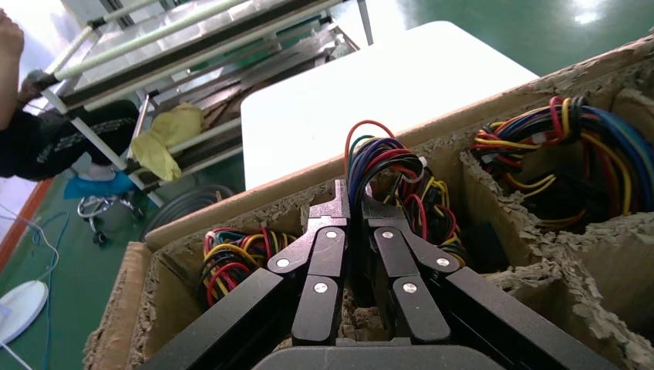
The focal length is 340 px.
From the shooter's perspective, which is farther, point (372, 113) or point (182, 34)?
point (182, 34)

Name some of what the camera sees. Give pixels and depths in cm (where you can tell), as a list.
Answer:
- white tabletop (370, 101): 72.8 cm
- power supply (385, 166)

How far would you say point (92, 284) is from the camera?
171.6 centimetres

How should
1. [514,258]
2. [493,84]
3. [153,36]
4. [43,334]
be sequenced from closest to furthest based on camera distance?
1. [514,258]
2. [493,84]
3. [153,36]
4. [43,334]

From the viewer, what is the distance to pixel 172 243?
0.21 m

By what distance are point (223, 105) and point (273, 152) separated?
106.1cm

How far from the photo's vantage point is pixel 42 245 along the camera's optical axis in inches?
82.32

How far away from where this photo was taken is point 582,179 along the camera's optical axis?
0.644 feet

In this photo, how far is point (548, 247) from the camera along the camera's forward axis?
14.5 centimetres

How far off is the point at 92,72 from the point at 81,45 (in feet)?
1.19

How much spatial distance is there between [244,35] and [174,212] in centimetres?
62.3

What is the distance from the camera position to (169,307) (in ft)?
0.64

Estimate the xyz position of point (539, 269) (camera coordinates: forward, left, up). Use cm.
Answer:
(13.8, -8.7, -3.3)

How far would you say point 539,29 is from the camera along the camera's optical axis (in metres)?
1.99

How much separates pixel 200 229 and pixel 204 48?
3.594ft

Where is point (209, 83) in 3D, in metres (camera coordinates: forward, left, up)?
(1.884, 0.673, 0.591)

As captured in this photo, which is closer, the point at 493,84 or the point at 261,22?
the point at 493,84

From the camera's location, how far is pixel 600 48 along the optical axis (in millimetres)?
1733
